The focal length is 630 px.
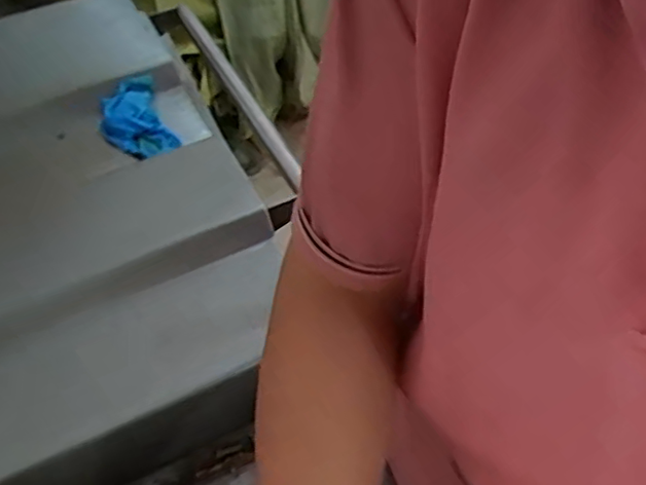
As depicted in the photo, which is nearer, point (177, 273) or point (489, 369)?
point (489, 369)

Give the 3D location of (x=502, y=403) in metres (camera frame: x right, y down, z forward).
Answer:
(0.084, 0.075, 0.296)

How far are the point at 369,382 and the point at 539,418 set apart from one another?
0.112 metres

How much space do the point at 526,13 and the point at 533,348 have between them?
0.136 meters

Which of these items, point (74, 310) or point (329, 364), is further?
point (74, 310)

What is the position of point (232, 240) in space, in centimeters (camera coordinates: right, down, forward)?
(-8.9, -0.2, 63.0)

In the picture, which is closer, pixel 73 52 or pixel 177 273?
pixel 177 273

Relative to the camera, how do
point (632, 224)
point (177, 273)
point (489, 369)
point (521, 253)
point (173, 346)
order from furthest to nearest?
point (177, 273)
point (173, 346)
point (489, 369)
point (521, 253)
point (632, 224)

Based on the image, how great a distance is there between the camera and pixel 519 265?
0.254 m

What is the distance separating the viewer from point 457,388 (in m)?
0.318

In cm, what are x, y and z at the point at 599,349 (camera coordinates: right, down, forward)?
(10.6, 4.1, 24.4)

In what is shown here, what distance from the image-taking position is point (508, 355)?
0.279 meters

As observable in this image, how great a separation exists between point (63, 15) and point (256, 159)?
40.00 inches

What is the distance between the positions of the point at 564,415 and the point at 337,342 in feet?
0.447

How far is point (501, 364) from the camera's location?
11.19 inches

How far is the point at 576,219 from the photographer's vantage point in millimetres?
228

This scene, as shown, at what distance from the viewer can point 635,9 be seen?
6.92 inches

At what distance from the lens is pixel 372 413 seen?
369 mm

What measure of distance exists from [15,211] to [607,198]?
23.14 inches

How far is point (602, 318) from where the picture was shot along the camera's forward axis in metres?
0.237

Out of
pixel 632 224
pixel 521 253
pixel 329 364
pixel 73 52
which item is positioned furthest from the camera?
pixel 73 52

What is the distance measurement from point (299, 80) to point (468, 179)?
5.345 feet

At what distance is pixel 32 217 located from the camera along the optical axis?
642 mm
